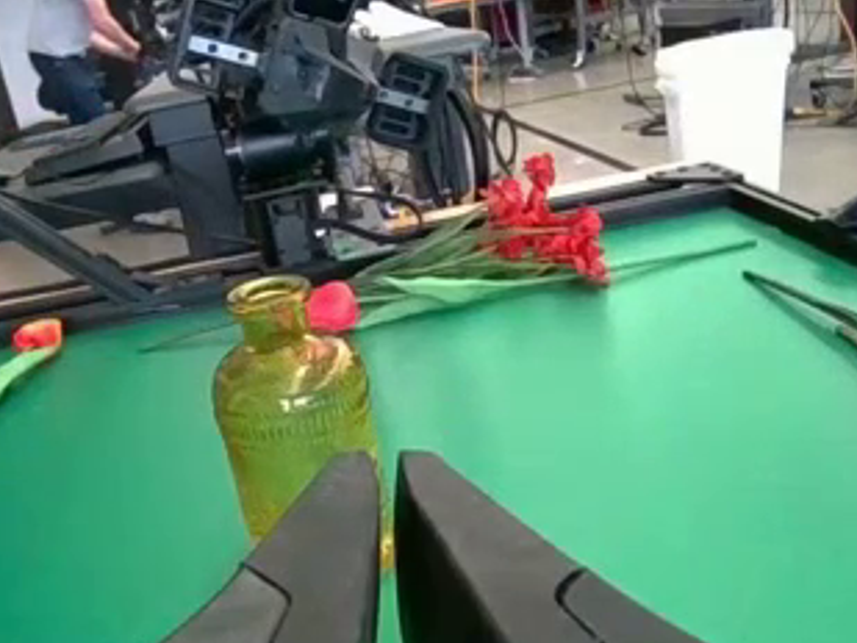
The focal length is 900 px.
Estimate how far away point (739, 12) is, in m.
4.977
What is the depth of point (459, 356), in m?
0.574
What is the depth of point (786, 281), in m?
0.583
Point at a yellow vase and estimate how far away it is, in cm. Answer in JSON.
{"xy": [292, 378], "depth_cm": 35.1}
